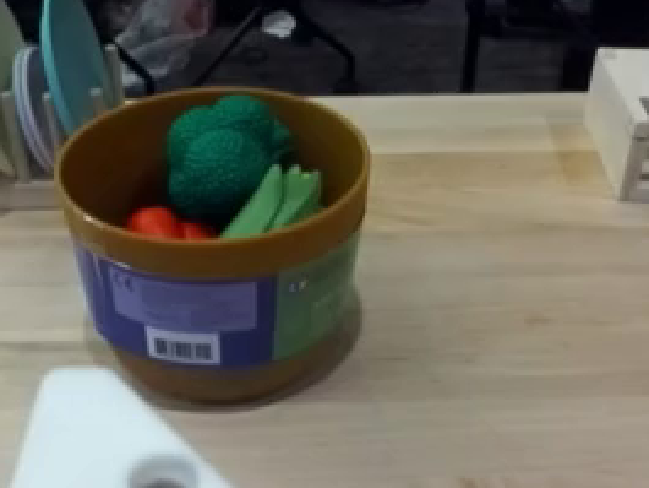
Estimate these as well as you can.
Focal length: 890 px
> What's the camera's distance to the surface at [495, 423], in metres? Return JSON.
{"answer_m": 0.399}
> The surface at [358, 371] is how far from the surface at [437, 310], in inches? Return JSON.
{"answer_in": 2.4}
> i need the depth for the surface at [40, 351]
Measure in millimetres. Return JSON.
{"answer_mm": 432}
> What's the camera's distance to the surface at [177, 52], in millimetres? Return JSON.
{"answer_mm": 2747}
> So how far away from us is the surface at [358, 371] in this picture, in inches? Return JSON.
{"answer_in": 16.8}
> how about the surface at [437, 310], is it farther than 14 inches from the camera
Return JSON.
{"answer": true}
